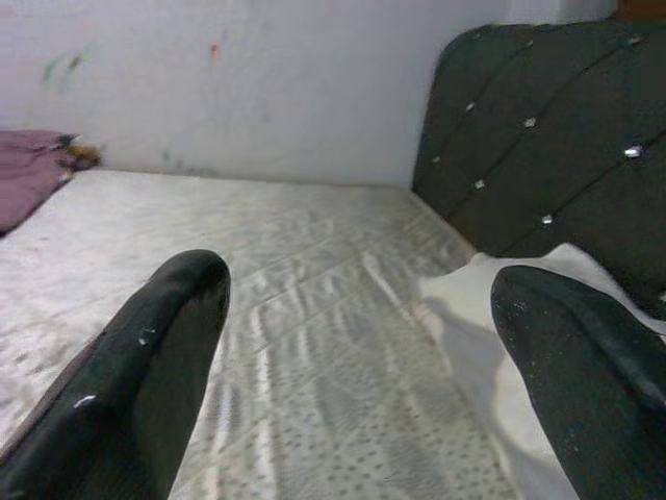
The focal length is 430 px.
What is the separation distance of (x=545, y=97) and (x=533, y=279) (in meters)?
0.969

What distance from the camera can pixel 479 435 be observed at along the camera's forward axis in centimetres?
58.3

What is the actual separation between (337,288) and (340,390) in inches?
11.32

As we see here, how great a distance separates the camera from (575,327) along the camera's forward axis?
2.85 inches

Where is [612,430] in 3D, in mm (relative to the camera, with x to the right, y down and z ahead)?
(41, 27, 63)

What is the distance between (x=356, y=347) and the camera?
0.713 m

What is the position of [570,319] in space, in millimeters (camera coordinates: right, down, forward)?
(41, 12, 74)

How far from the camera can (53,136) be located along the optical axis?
1250 mm

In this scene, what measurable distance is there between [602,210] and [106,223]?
1.046 m

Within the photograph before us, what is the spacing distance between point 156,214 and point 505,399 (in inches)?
35.89

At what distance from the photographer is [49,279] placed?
76.5 centimetres

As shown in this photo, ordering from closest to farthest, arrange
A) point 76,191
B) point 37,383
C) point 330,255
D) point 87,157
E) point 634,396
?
point 634,396
point 37,383
point 330,255
point 76,191
point 87,157

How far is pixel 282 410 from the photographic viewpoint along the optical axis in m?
0.570

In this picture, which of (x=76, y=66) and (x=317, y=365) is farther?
(x=76, y=66)

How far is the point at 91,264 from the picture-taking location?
83.3cm

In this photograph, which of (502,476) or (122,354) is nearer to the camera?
(122,354)

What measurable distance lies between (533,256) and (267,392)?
649 millimetres

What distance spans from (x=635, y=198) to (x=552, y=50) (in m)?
0.404

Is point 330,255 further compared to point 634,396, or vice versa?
point 330,255

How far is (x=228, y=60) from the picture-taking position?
1277mm

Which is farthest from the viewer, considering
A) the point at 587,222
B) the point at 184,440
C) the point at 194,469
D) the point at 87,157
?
the point at 87,157

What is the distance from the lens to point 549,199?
0.885m

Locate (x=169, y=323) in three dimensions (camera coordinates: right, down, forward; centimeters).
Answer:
(-2.8, 1.2, 7.1)
